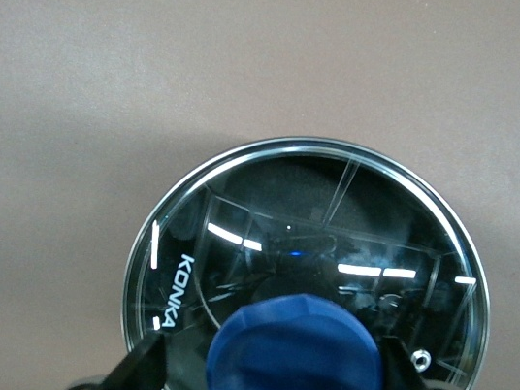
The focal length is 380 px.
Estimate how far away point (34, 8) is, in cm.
24.4
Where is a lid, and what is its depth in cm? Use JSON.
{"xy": [281, 216], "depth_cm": 20.2}
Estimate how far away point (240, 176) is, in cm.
19.4
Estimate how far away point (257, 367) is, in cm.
13.1
